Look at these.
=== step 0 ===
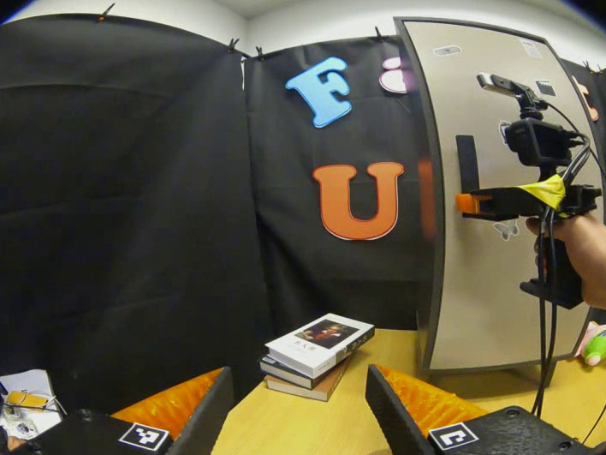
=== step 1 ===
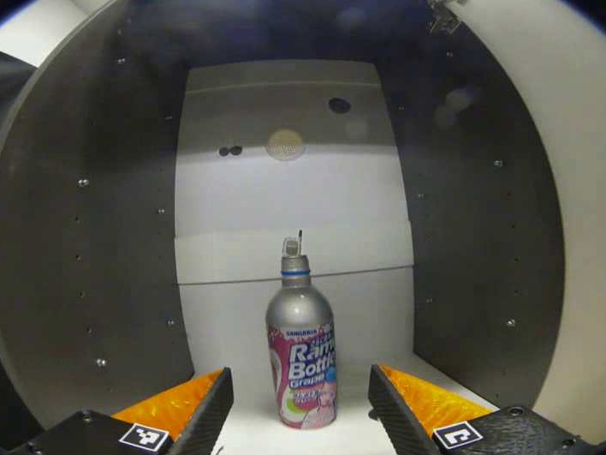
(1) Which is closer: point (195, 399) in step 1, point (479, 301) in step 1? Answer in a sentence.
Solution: The closer one is point (195, 399) in step 1.
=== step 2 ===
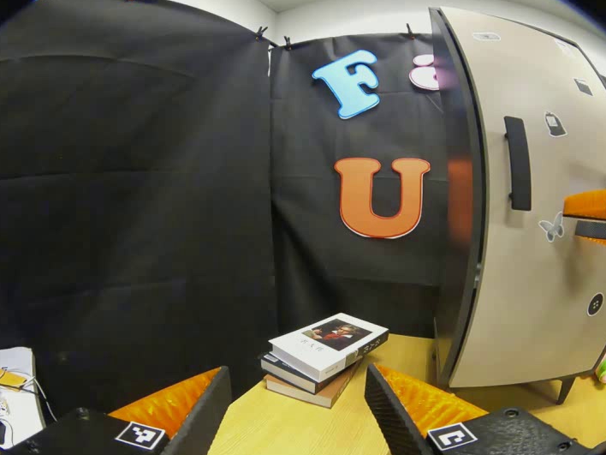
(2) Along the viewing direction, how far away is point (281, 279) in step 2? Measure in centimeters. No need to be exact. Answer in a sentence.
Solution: Point (281, 279) in step 2 sits about 98 centimeters away.
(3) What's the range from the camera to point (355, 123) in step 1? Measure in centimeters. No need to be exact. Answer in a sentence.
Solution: Point (355, 123) in step 1 sits about 41 centimeters away.
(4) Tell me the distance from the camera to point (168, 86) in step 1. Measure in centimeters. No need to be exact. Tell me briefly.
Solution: Close to 32 centimeters.
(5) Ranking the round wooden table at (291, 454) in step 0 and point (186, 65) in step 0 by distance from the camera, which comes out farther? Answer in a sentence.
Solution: Point (186, 65) in step 0 sits farther back.
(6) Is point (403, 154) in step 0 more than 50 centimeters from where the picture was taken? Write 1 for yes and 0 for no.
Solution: 1
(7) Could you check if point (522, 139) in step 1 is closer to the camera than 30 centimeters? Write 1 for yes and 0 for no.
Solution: 1
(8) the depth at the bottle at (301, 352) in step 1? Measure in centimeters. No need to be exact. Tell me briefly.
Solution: Roughly 20 centimeters from the viewpoint.
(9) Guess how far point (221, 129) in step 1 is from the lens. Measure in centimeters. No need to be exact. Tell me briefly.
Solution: 39 centimeters.
